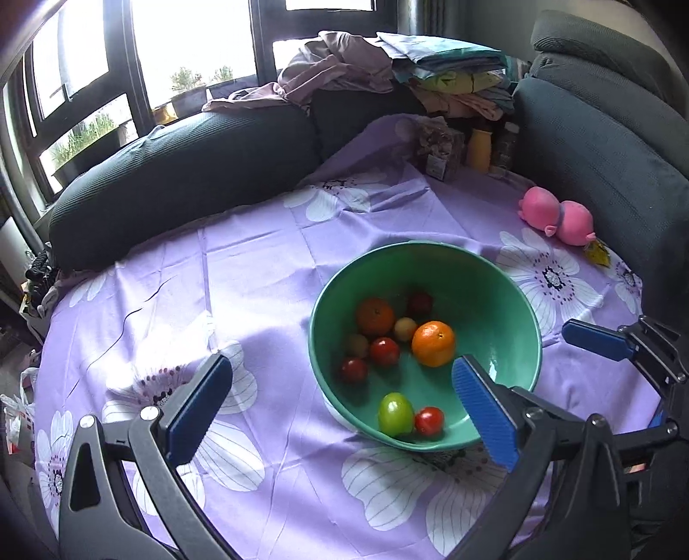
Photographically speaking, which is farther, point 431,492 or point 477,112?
point 477,112

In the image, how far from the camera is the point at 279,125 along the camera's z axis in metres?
0.481

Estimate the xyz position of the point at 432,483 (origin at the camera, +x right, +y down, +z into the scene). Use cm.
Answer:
(6.9, 15.9, 15.6)

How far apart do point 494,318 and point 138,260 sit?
1.992 ft

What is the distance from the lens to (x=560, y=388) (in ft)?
0.702

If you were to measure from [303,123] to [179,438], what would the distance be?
0.592m

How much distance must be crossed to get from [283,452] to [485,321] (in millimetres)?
247

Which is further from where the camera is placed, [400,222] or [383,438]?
[400,222]

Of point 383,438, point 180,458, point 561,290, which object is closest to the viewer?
point 180,458

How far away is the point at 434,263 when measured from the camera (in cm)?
27.9

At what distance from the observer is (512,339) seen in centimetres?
22.0

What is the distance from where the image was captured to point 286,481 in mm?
182

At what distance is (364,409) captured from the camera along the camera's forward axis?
22.7cm

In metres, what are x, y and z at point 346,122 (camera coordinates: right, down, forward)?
(0.001, -0.356, 0.514)

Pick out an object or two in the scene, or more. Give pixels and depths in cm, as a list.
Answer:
- pink plush toy (557,217): 38.3 cm
- green bowl (430,246): 27.1 cm
- purple flowered cloth (258,280): 35.6 cm
- green fruit (395,413): 20.0 cm
- red tomato (429,420): 19.9 cm

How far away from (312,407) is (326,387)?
5.7 cm

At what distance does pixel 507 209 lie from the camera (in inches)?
18.36

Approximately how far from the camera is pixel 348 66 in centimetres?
41.8
